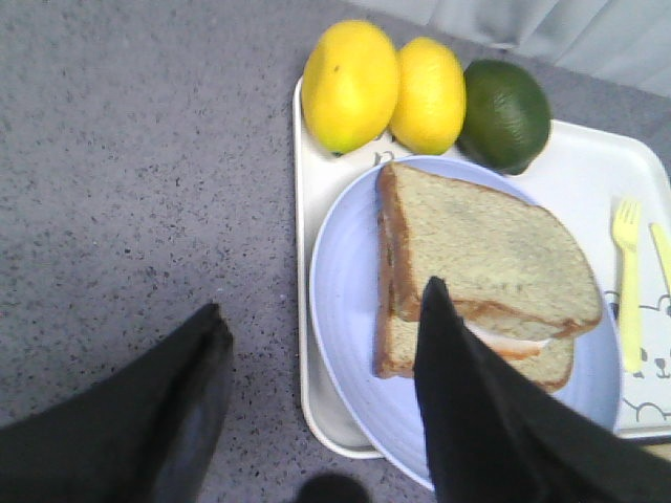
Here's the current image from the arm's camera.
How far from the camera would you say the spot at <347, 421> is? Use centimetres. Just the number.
28.8
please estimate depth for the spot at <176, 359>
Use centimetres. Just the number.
8.9
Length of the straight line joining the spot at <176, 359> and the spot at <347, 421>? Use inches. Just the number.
8.6
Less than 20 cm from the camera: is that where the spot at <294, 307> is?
No.
